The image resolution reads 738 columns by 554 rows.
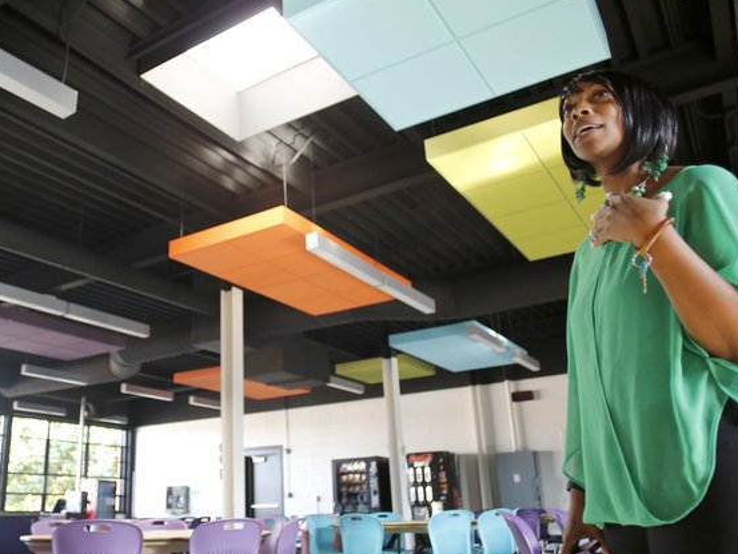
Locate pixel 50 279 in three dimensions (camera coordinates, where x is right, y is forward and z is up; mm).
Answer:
(-4408, 8672, -35)

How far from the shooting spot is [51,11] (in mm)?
4343

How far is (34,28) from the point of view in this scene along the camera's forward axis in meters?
4.53

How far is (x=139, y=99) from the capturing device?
5340mm

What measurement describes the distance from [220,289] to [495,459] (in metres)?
7.03

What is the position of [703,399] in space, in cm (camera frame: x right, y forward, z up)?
(33, 67, -12)

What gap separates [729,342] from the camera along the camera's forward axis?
2.15 feet

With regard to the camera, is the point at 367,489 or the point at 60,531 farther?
the point at 367,489

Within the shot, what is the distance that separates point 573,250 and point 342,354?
6.95 meters

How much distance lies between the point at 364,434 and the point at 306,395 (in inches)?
74.2

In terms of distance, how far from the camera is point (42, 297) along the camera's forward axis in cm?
766

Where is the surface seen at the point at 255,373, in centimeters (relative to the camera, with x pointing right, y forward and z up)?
(-211, 1191, -179)

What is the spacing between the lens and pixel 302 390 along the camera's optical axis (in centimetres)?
1383

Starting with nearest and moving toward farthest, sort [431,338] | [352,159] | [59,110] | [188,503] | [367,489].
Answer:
[59,110] < [352,159] < [431,338] < [367,489] < [188,503]

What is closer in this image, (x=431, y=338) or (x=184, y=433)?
(x=431, y=338)

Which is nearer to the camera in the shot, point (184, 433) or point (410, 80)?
point (410, 80)

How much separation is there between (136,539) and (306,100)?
344cm

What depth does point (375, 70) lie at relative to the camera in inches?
165

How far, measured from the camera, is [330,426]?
1542 cm

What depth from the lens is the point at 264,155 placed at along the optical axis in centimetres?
622

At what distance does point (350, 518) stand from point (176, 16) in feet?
15.5

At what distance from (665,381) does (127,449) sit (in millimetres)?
19177

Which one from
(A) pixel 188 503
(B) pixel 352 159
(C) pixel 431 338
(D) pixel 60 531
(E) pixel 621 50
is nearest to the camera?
(D) pixel 60 531
